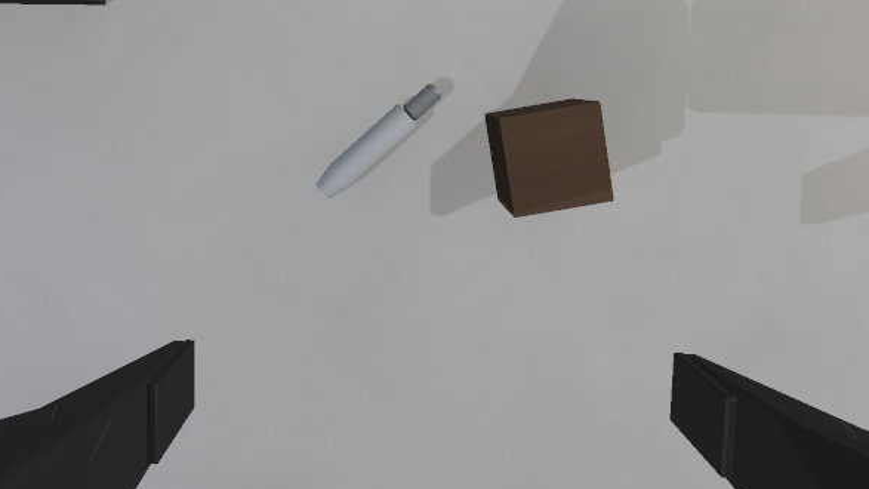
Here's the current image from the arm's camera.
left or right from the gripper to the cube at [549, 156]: right
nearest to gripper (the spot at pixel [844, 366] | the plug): the plug
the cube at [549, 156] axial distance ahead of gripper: 0.044 m
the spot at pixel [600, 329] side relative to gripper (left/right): right
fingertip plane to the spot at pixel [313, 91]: 0.069 m
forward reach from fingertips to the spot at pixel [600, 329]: 0.073 m
